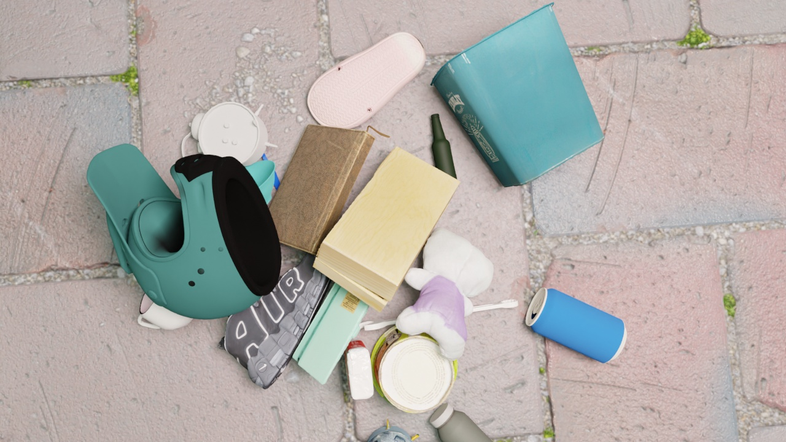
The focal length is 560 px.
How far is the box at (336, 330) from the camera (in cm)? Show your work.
Edge pixels: (355, 296), (306, 371)
True span parallel to the image plane ≈ 14.4 cm
Span in pixels = √((355 − 306)² + (371 − 296)²) = 90 px
Distance = focal length × true span ÷ span in pixels = 560 × 14.4 ÷ 90 = 89.6 cm
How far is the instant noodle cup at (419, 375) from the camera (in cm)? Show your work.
Edge pixels: (414, 335), (413, 413)
True span parallel to the image plane ≈ 12.7 cm
Span in pixels = √((414 − 413)² + (413 − 335)²) = 78 px
Distance = focal length × true span ÷ span in pixels = 560 × 12.7 ÷ 78 = 91.2 cm
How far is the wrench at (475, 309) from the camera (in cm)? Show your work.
Edge pixels: (359, 327), (518, 303)
True span parallel to the image plane ≈ 26.8 cm
Span in pixels = √((518 − 359)² + (327 − 303)²) = 161 px
Distance = focal length × true span ÷ span in pixels = 560 × 26.8 ÷ 161 = 93.2 cm
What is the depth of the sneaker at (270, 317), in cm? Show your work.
Edge pixels: (237, 362), (329, 280)
True span parallel to the image plane ≈ 19.9 cm
Span in pixels = √((329 − 237)² + (362 − 280)²) = 123 px
Distance = focal length × true span ÷ span in pixels = 560 × 19.9 ÷ 123 = 90.6 cm
